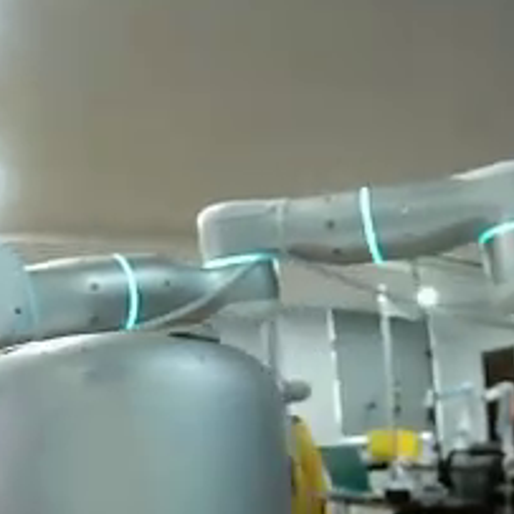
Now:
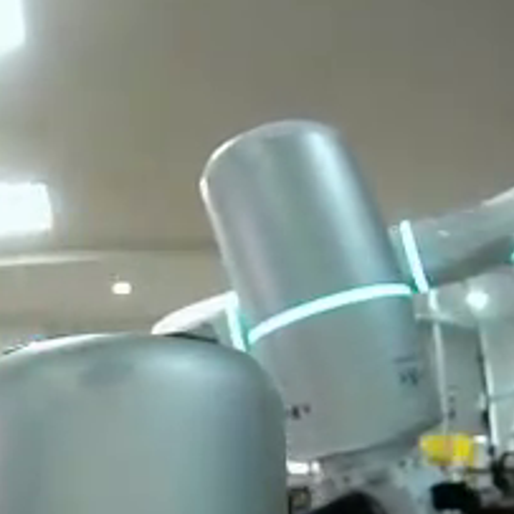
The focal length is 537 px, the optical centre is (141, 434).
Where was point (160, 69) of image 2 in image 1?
[116, 47]
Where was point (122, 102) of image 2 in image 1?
[74, 80]
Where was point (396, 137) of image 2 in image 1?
[355, 129]
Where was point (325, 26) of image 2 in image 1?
[290, 11]
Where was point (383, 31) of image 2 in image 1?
[350, 19]
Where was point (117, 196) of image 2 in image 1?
[65, 177]
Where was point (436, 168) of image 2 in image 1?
[395, 162]
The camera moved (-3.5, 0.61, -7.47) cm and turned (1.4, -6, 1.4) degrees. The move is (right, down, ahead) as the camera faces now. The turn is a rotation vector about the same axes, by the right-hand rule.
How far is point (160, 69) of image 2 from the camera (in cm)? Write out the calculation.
Same point in image 1: (116, 47)
Lens distortion: too large to triangulate
Depth by eye ≈ 196.5 cm
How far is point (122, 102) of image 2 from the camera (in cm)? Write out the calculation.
Same point in image 1: (74, 80)
Lens distortion: too large to triangulate
Depth by eye ≈ 219.9 cm
